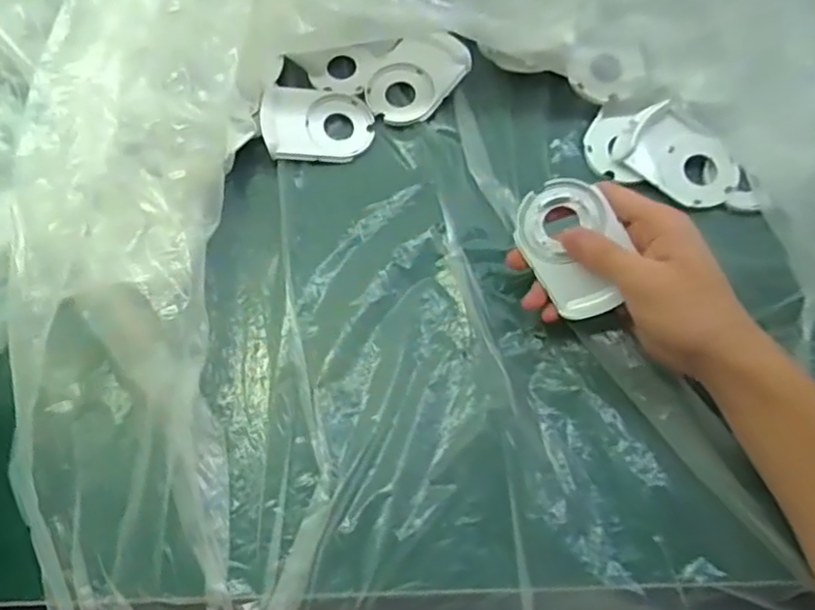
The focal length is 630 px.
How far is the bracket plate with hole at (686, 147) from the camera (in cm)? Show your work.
Edge pixels: (635, 117), (736, 188)
Actual span: about 8.7 cm
Apparent span = sqrt((736 - 635)^2 + (188 - 117)^2) = 123 px
Distance = focal length * actual span / apparent span = 630 * 8.7 / 123 = 44.6 cm
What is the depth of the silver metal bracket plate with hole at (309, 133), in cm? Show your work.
Edge pixels: (259, 124), (374, 131)
Actual span: about 8.6 cm
Apparent span = sqrt((374 - 259)^2 + (131 - 124)^2) = 115 px
Distance = focal length * actual span / apparent span = 630 * 8.6 / 115 = 47.1 cm
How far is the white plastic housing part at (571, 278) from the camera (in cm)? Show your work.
Edge pixels: (541, 188), (615, 309)
Actual span: about 8.6 cm
Apparent span = sqrt((615 - 541)^2 + (309 - 188)^2) = 142 px
Distance = focal length * actual span / apparent span = 630 * 8.6 / 142 = 38.2 cm
